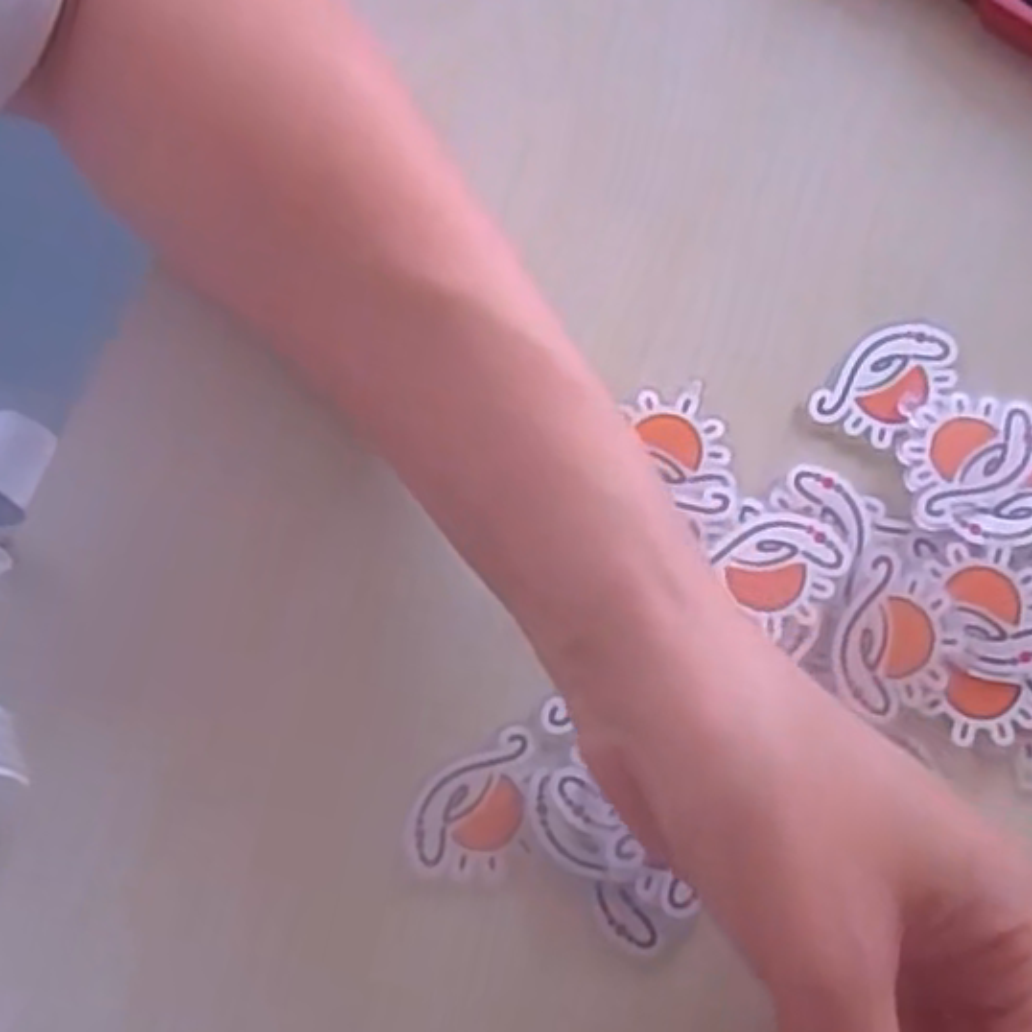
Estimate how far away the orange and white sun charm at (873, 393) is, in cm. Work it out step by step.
Edges: (837, 429), (942, 328)
Physical size ≈ 3.6 cm
Size in pixels = √((942 - 837)² + (429 - 328)²) = 146 px
Focal length ≈ 1270 px
Distance from the camera = focal length · physical size / size in pixels = 1270 · 3.6 / 146 = 31.3 cm
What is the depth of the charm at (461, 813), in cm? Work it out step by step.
Edges: (499, 732), (499, 875)
Physical size ≈ 3.4 cm
Size in pixels = 875 - 732 = 143 px
Distance from the camera = focal length · physical size / size in pixels = 1270 · 3.4 / 143 = 30.2 cm
